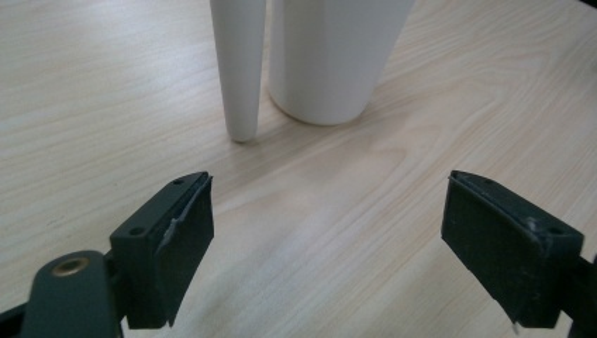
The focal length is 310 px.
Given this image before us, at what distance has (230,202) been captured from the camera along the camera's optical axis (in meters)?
0.157

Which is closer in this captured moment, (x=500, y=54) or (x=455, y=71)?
(x=455, y=71)

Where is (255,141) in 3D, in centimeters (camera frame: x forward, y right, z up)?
(18.2, -2.6, 1.7)

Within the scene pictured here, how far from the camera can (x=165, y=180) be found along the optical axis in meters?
0.158

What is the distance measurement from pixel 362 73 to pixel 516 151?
0.433 ft

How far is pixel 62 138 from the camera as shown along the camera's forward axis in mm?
163

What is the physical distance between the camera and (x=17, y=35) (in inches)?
8.13

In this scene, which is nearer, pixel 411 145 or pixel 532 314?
pixel 532 314

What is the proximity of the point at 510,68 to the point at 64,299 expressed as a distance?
1.133ft

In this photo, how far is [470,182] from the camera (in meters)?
0.084

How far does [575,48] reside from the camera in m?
0.322

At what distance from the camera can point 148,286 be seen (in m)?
0.065

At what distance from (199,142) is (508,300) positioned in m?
0.156

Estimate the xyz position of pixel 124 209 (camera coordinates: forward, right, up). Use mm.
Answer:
(146, -83, -19)

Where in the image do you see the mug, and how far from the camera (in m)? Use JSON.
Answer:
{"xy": [335, 58], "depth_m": 0.154}

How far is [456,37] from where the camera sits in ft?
0.976

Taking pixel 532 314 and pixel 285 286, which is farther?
pixel 285 286
